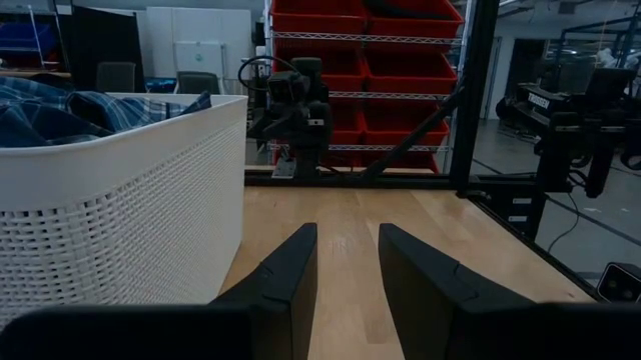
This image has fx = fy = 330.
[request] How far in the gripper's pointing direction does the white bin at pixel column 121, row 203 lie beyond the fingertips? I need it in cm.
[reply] Something like 5.1 cm.
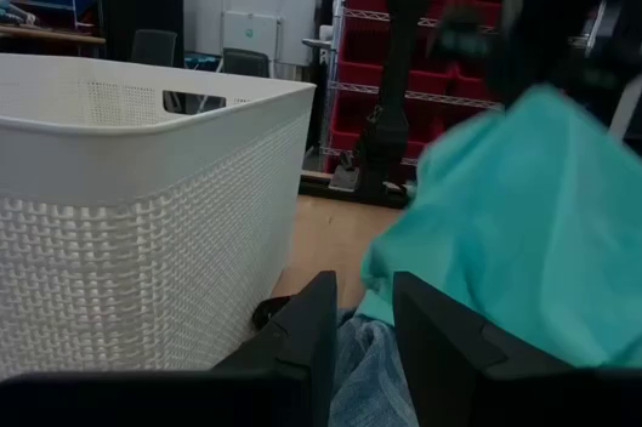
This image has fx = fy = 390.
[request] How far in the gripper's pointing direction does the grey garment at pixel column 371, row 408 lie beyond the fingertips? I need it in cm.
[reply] Something like 10.8 cm.
